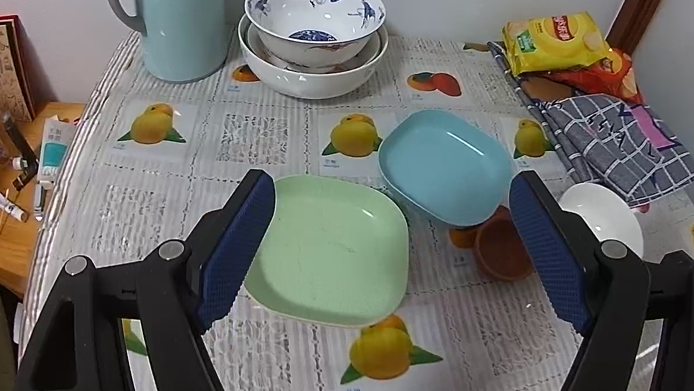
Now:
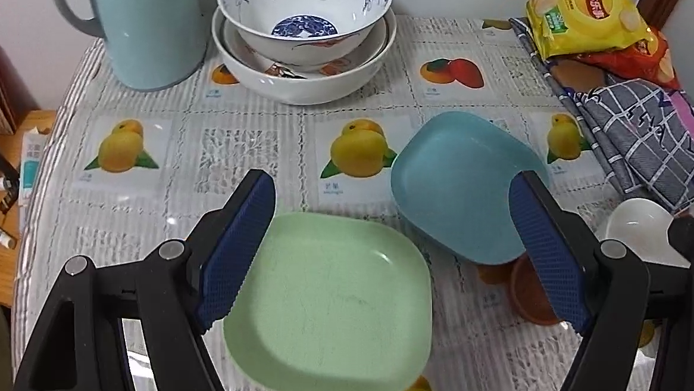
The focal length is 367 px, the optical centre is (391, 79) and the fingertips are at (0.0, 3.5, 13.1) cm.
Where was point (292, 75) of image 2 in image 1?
[303, 73]
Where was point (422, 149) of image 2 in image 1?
[404, 138]
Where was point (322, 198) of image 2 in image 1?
[322, 169]
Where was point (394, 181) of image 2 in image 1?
[381, 160]
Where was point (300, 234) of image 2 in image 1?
[303, 193]
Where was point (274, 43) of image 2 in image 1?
[290, 45]
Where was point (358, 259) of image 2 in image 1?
[349, 216]
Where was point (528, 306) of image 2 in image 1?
[493, 265]
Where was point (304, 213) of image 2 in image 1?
[307, 176]
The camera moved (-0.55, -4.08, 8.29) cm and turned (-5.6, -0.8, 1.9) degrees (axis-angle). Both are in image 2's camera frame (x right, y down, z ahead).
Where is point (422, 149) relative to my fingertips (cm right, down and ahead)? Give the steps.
Match in image 1: (404, 138)
Lens distortion: small
Without the rotation = (404, 138) rotated by (5.6, 0.8, -1.9) degrees = (410, 101)
Parallax in y = 101 − 149 = -48 px
Pixels from centre = 101 − 79 = 22 px
Depth = (focal length × move down − pixels from centre × move ahead) ÷ parallax = (367 × (-4.08) − 22 × 8.29) ÷ (-48) = (-1497.36 − 182.38) ÷ (-48) = -1679.74 ÷ (-48) = 35.0 cm
Right of the camera = (x − centre x) × depth ÷ focal length = (422 − 391) × 35.0 ÷ 367 = 3.0 cm
Down from the camera = (y − centre y) × depth ÷ focal length = (149 − 79) × 35.0 ÷ 367 = 6.7 cm
Offset = (right, down, depth) − fingertips = (3.0, 6.7, 35.0) − (0.0, 3.5, 13.1) = (3.0, 3.2, 21.9) cm
Is that point where the fingertips would close? no
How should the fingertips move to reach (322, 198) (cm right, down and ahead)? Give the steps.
Match in image 1: (322, 169)
Lens distortion: small
Without the rotation = (322, 169) rotated by (5.6, 0.8, -1.9) degrees = (331, 134)
Parallax in y = 134 − 198 = -64 px
Pixels from centre = 134 − 79 = 55 px
Depth = (focal length × move down − pixels from centre × move ahead) ÷ parallax = (367 × (-4.08) − 55 × 8.29) ÷ (-64) = (-1497.36 − 455.95) ÷ (-64) = -1953.31 ÷ (-64) = 30.5 cm
Right of the camera ≈ -6.1 cm
Down from the camera ≈ 10.4 cm
Offset = (right, down, depth) − fingertips = (-6.1, 10.4, 30.5) − (0.0, 3.5, 13.1) = (-6.1, 6.9, 17.4) cm
Is that point where the fingertips would close? no
